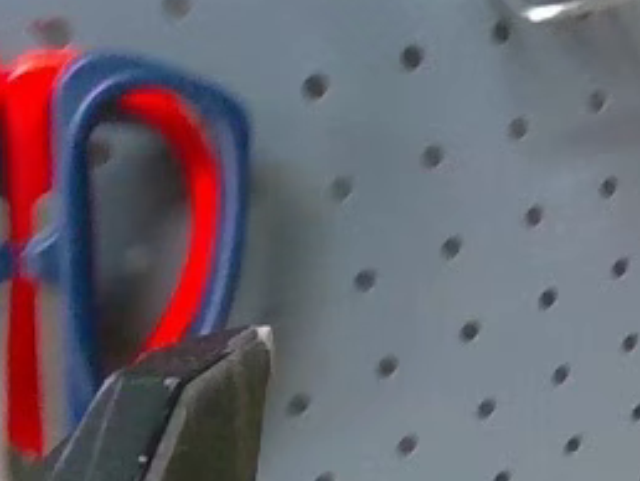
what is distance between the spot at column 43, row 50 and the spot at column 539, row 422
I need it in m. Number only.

0.166

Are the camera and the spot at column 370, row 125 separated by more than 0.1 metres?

yes

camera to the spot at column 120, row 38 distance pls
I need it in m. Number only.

0.210

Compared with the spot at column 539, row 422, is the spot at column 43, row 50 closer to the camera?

yes

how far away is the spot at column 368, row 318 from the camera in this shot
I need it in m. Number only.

0.247

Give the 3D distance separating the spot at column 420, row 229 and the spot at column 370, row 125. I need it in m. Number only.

0.030

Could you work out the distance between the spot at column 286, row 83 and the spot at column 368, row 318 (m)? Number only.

0.063

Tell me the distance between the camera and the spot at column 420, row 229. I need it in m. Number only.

0.246

